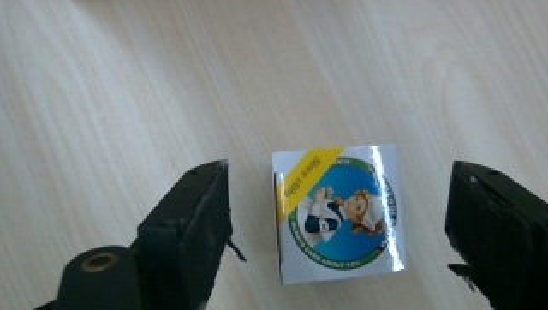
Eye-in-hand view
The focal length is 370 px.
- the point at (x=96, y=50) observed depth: 192 millimeters
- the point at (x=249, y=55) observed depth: 193 millimeters
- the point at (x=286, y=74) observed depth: 193 millimeters
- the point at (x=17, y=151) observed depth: 188 millimeters
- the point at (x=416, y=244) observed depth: 187 millimeters
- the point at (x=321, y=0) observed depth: 196 millimeters
